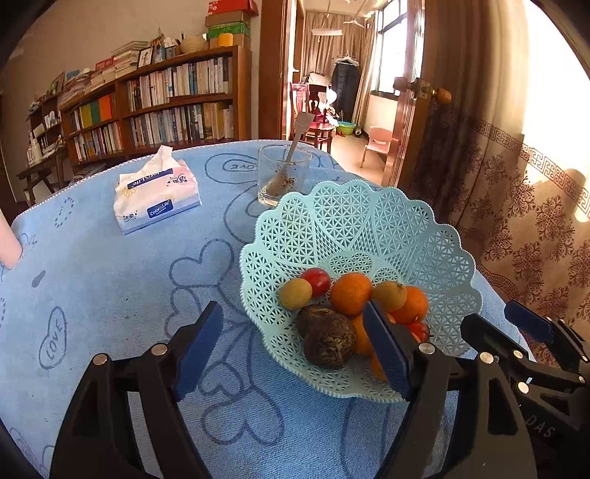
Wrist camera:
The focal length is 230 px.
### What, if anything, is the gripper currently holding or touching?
The gripper does not appear to be holding anything.

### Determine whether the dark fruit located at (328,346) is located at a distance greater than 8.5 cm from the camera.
Yes.

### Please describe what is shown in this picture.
The picture shows a table covered with a blue heart-patterned cloth, bearing a light turquoise lattice basket of assorted produce, a packet of tissues and a clear glass with a utensil in it, with black gripper fingers in the foreground and bookshelves, a doorway and a brown patterned curtain behind.

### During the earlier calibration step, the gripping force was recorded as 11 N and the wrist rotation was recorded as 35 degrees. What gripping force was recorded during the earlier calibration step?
The recorded gripping force was 11 N.

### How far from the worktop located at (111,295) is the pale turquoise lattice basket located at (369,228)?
30 cm.

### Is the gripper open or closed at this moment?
The gripper is open.

